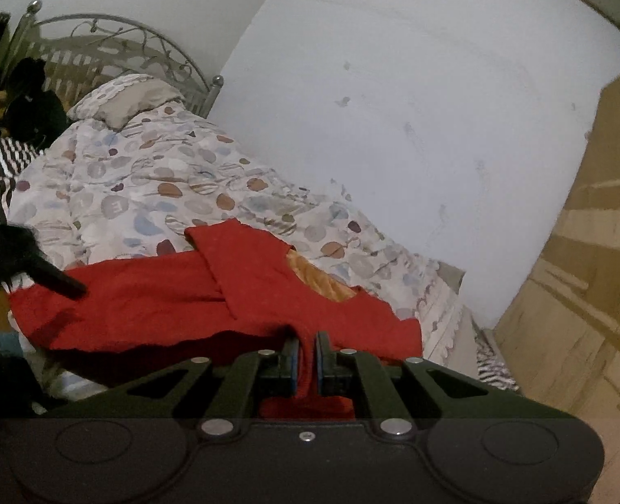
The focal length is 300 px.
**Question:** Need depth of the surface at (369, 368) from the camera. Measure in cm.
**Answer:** The depth is 8.8 centimeters.

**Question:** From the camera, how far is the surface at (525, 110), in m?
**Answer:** It's 1.263 meters away.

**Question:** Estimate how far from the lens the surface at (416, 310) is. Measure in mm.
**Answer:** That's 686 millimeters.

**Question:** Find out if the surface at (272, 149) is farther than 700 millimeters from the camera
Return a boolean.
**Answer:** True

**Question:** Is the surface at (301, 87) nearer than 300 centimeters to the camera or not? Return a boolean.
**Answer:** True

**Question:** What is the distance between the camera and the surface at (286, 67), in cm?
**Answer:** 174.3 centimeters.

